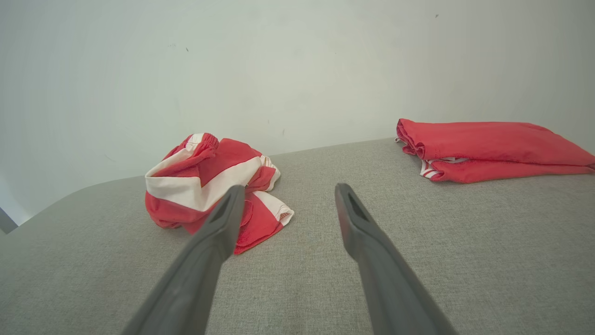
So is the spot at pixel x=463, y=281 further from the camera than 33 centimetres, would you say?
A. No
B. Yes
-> A.
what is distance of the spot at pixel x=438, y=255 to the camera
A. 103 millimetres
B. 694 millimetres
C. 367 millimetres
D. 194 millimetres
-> D.
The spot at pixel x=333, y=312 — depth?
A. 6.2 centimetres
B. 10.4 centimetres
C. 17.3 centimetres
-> C.
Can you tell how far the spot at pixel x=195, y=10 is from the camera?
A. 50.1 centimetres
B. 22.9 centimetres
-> A.
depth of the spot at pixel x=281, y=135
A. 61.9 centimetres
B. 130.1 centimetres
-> A.
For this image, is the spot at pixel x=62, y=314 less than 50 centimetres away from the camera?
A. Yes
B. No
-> A.
